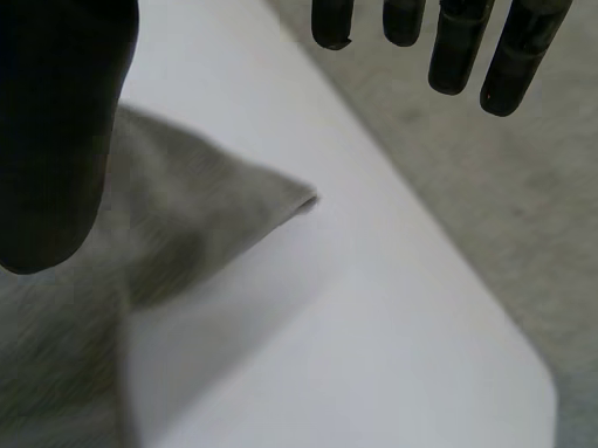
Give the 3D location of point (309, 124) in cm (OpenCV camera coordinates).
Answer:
(1.4, -13.2, 61.0)

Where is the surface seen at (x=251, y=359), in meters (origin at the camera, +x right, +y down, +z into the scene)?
(-0.035, 0.099, 0.341)

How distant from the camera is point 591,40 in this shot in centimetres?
53.1

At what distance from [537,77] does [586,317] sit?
335mm

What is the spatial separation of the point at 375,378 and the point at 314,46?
0.518 metres

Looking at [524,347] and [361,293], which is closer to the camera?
[361,293]

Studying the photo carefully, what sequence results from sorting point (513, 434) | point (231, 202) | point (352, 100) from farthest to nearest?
1. point (352, 100)
2. point (513, 434)
3. point (231, 202)

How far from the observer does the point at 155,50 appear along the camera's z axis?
1.583ft

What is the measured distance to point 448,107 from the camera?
0.639 meters

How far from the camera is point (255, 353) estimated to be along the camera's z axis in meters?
0.346

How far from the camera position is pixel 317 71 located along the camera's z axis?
71.4 cm

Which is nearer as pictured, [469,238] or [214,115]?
[214,115]

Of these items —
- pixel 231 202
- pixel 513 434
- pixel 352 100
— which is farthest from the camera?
pixel 352 100

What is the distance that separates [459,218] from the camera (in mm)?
679

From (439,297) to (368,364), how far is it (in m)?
0.193

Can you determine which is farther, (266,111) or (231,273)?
(266,111)

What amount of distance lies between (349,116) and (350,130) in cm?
3.6

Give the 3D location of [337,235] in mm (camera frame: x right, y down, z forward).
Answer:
(42, 12, 500)

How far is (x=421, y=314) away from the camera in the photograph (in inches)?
20.54

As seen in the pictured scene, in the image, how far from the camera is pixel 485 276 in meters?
0.684

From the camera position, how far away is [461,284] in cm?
63.6

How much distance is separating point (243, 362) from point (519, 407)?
0.398 metres

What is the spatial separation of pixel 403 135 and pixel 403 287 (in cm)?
26.2
